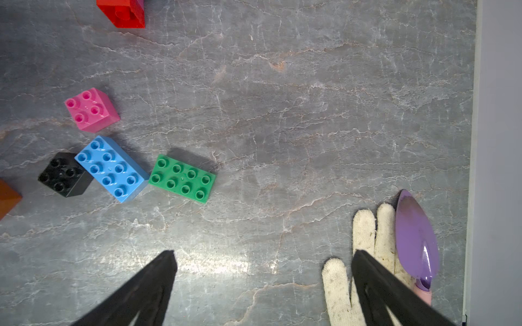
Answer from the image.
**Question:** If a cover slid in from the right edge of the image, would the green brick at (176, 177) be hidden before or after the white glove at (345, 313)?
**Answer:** after

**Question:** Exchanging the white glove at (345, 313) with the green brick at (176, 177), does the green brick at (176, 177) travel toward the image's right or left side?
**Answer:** right

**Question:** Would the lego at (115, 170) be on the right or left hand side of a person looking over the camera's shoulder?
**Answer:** left

